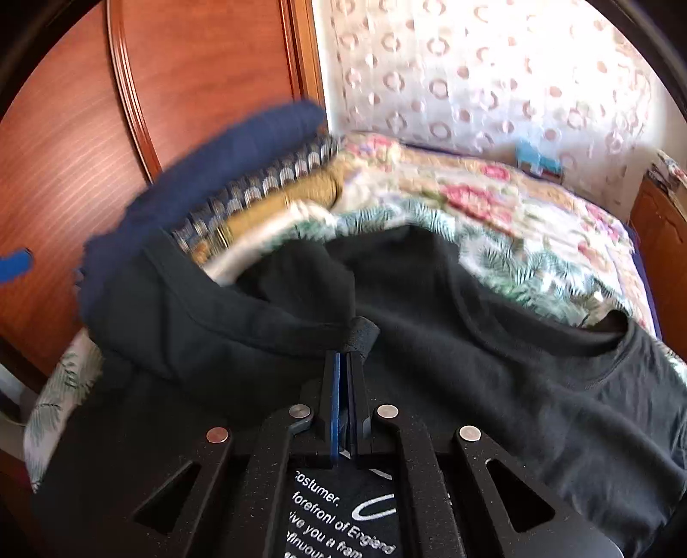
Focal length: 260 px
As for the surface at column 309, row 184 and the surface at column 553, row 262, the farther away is the surface at column 553, row 262.
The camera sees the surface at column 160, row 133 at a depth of 50.3 cm.
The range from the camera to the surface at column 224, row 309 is 14.8 cm.
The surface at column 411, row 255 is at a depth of 18.6 cm.
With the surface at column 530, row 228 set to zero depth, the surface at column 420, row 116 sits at 78.4 cm.
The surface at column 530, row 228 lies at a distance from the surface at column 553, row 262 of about 17.3 cm.
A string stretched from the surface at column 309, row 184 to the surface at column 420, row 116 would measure 166.5 cm.
